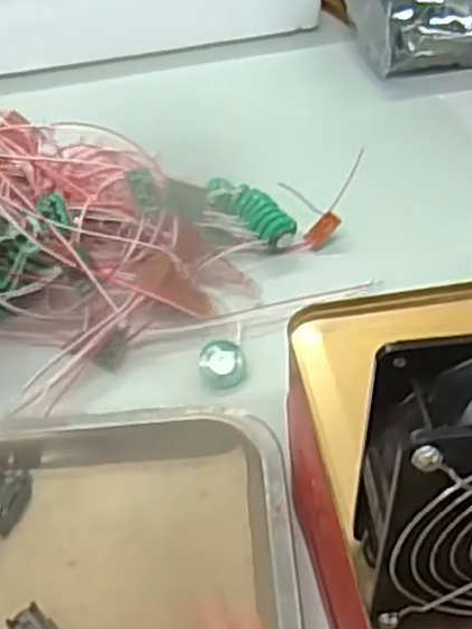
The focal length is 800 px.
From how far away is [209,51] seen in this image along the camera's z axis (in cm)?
77.5

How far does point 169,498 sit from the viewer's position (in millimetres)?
416

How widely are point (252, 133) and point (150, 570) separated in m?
0.39

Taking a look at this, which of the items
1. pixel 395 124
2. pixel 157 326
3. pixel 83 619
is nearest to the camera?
pixel 83 619

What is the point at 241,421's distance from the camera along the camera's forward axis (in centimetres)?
42.4

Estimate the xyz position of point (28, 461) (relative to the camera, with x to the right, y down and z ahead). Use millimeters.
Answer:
(-110, 79, 437)

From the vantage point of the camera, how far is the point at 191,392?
1.569ft

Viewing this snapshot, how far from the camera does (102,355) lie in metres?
0.49

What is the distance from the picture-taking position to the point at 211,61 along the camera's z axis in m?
0.76

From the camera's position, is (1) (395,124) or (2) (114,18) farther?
(2) (114,18)

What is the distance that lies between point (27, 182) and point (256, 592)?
30.2cm

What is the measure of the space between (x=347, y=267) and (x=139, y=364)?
0.15m

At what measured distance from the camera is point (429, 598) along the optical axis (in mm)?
287

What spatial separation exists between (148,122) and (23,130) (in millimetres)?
179

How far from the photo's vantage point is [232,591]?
0.37m

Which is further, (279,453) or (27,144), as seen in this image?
(27,144)

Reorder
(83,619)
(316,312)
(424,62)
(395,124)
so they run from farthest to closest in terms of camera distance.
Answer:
(424,62), (395,124), (316,312), (83,619)

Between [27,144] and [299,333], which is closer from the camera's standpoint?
[299,333]

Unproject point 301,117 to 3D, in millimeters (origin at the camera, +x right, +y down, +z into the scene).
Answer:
(57, -168, 676)

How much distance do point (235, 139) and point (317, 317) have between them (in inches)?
10.82

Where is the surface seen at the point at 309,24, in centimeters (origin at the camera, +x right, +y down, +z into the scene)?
(7.4, -28.9, 79.0)

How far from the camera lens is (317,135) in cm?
65.4

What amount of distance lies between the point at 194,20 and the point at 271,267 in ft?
1.14
